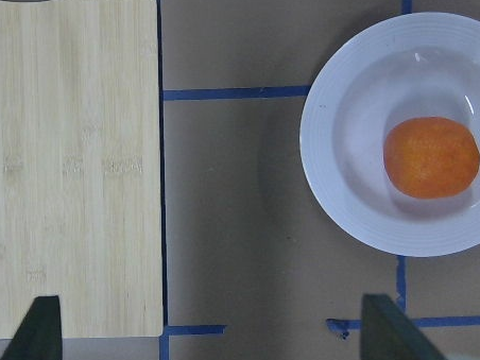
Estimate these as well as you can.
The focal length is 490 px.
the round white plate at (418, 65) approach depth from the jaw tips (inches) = 12.2
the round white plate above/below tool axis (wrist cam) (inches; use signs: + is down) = -3.3
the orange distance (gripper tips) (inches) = 13.0
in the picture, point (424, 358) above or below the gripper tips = below
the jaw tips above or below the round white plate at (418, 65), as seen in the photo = below
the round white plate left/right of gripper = right
